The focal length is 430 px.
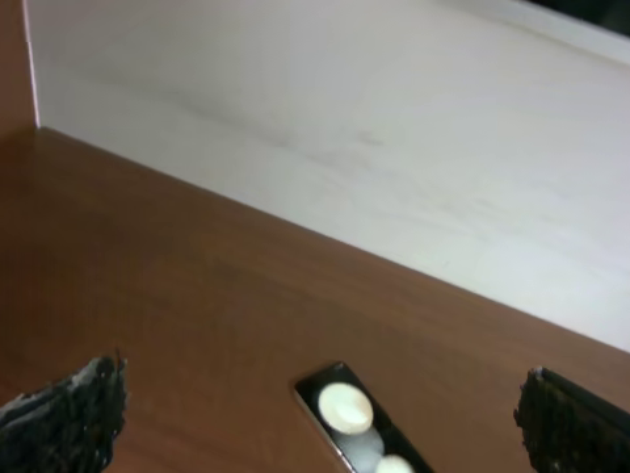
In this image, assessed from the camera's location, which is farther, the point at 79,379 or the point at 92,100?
the point at 92,100

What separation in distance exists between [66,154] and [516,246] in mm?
692

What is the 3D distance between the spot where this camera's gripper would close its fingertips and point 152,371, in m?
0.352

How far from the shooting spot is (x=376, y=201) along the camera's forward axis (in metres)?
0.633

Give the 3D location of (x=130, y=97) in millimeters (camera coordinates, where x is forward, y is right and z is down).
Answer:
(648, -277, -208)

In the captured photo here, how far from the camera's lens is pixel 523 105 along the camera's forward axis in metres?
0.525

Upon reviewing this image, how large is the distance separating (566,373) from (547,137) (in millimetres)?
316

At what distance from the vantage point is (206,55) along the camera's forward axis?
59.2 centimetres

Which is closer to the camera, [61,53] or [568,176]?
[568,176]

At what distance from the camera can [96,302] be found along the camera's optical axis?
0.446m

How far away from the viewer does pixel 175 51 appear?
599 millimetres

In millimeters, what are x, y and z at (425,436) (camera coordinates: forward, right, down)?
(420, 111, 200)

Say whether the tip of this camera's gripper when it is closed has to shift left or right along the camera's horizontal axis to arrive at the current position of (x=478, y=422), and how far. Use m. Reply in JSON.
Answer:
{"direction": "right", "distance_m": 0.174}

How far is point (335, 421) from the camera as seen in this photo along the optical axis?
404 mm

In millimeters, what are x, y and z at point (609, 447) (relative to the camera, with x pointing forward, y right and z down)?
(67, 48, 35)

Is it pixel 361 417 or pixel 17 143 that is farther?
pixel 17 143

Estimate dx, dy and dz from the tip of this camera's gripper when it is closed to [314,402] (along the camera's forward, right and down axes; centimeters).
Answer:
(32.0, -0.3, 12.8)

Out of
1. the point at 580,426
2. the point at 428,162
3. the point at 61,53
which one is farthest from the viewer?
the point at 61,53

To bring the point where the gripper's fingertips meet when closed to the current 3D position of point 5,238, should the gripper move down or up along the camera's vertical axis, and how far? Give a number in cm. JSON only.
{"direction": "up", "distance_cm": 3.2}

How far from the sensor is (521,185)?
1.870 feet

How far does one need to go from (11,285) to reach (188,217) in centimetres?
23.2

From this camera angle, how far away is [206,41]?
582 millimetres

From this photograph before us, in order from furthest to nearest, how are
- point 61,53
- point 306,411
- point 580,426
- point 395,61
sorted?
point 61,53
point 395,61
point 306,411
point 580,426

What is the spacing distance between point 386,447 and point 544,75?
1.506 feet

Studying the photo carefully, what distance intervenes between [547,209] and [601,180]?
0.073 m

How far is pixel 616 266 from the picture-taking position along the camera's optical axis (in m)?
0.589

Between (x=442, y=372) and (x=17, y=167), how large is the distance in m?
0.627
